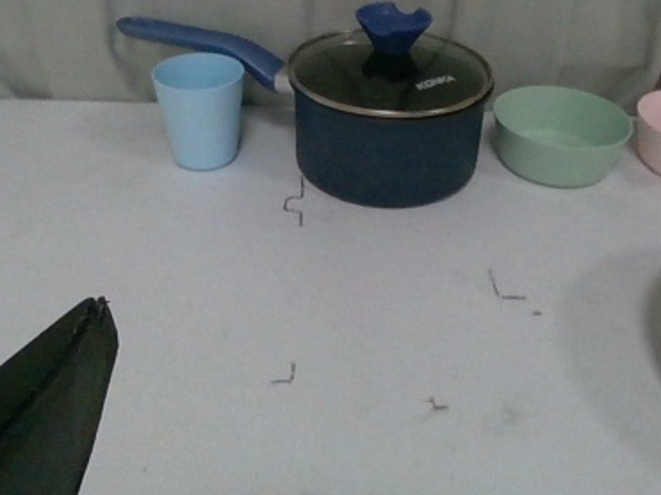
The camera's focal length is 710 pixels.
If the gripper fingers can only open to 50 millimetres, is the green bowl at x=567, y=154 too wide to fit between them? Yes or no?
yes
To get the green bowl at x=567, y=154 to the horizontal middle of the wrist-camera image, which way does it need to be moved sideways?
left
